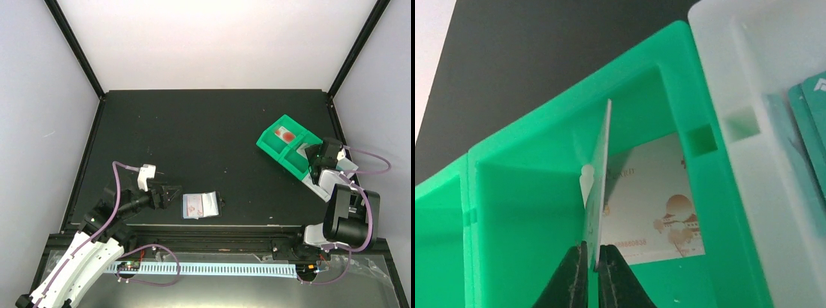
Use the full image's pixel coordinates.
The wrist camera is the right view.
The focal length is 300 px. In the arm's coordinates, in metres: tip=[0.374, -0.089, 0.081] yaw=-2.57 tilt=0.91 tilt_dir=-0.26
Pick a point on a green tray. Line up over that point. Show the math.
Green tray: at (573, 106)
Going straight down, the gripper lands at: (672, 245)
Offset right in the image ~ -0.005 m
Offset up in the image ~ 0.053 m
Image right, in the arm's axes = (cos(yaw), sin(yaw)) = (cos(-2.57), sin(-2.57)) = (-0.841, -0.541)
Image up, in the arm's axes = (-sin(yaw), cos(yaw)) = (0.541, -0.841)
Move = offset right * image right + offset up * image up = -0.005 * (-0.841, -0.541) + 0.053 * (0.541, -0.841) = (0.033, -0.042) m
Target = tip + move = (0.374, -0.089) + (0.033, -0.042) = (0.407, -0.131) m
Length of the move = sqrt(0.033**2 + (-0.042)**2) = 0.053 m
Lined up to begin with (within 0.02 m)? 0.053 >= 0.02, so no
